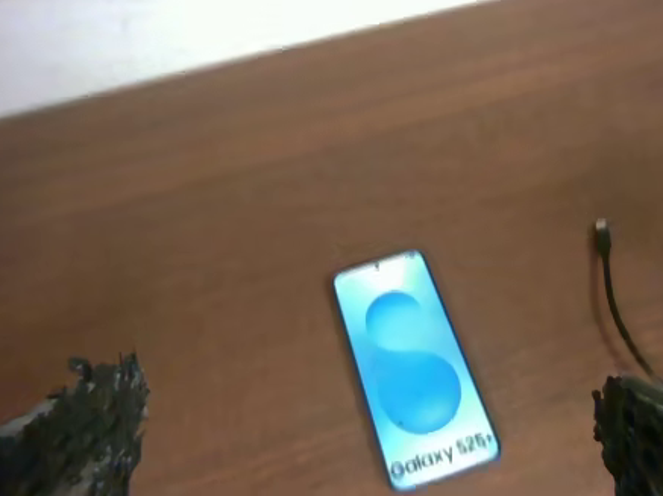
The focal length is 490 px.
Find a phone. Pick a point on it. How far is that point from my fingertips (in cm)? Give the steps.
Where the fingertips would meet: pixel (375, 399), depth ≈ 9.5 cm
Phone: pixel (431, 422), depth ≈ 32.4 cm
Ahead = object depth - fingertip depth = 32.4 - 9.5 = 22.9 cm
Right of the fingertips ≈ 3.5 cm
Down from the fingertips ≈ 9.6 cm
Distance = √(ahead² + right² + down²) = √(22.9² + 3.5² + 9.6²) = 25.1 cm
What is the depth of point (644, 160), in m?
0.435
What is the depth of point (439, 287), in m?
0.381
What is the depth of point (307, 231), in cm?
41.4
